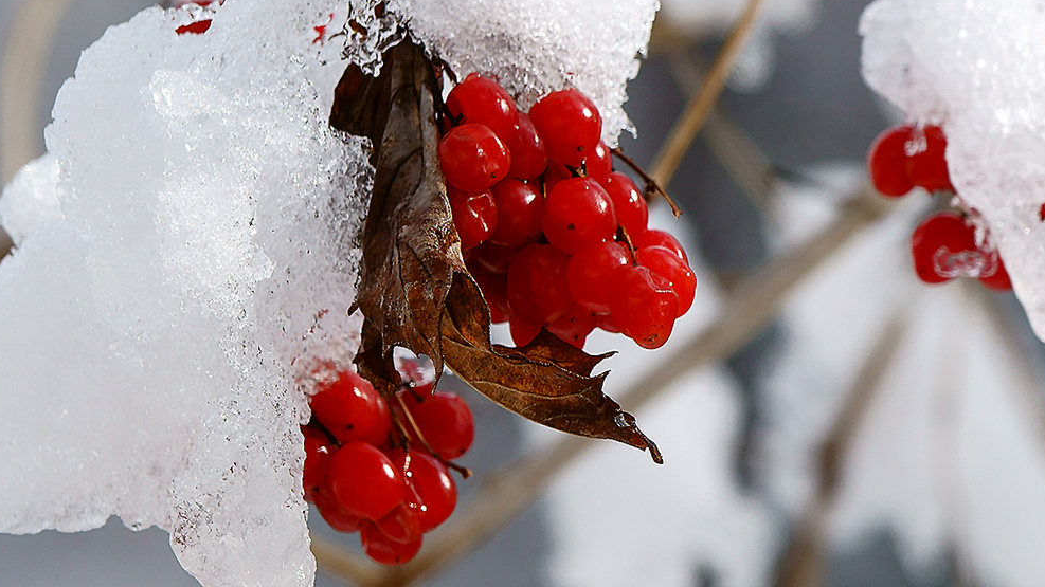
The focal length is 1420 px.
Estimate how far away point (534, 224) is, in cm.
18.3
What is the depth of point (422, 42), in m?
0.18
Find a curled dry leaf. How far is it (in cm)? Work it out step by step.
Location: (437, 273)
Opposite edges: (342, 78), (653, 458)
Size in pixels = √((653 - 342)² + (458 - 78)²) = 491 px
Physical size ≈ 5.7 cm
Depth = focal length × physical size / size in pixels = 1420 × 5.7 / 491 = 16.5 cm
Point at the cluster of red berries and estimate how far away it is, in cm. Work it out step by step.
Location: (556, 218)
Opposite edges: (453, 88), (655, 345)
Size in pixels = √((655 - 453)² + (345 - 88)²) = 327 px
Physical size ≈ 4.1 cm
Depth = focal length × physical size / size in pixels = 1420 × 4.1 / 327 = 17.8 cm
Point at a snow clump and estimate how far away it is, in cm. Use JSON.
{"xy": [265, 187], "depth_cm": 17.4}
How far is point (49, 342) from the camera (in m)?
0.18
